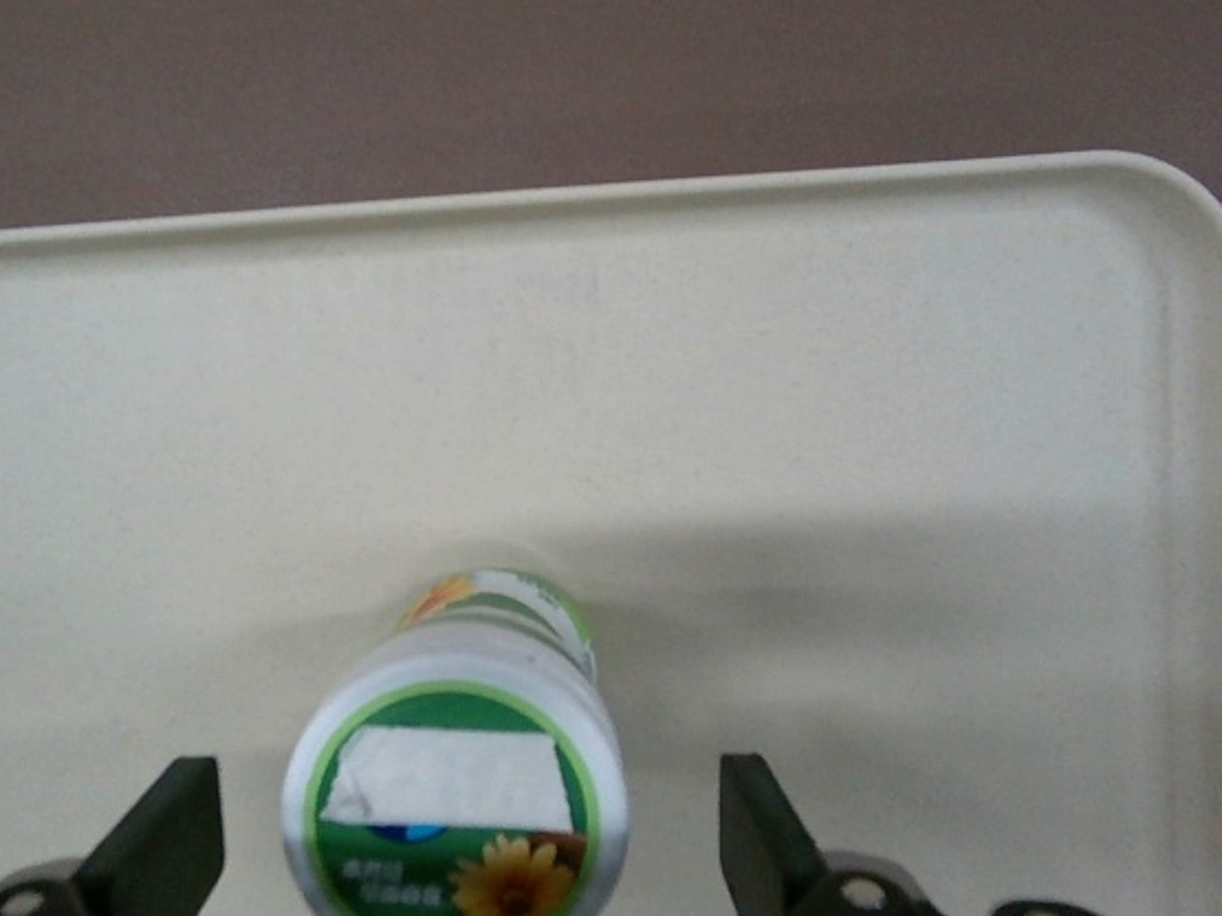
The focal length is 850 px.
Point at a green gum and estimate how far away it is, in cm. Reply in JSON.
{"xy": [454, 822], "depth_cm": 12.7}
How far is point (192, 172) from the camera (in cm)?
21.3
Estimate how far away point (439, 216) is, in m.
0.206
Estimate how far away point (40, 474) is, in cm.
21.7
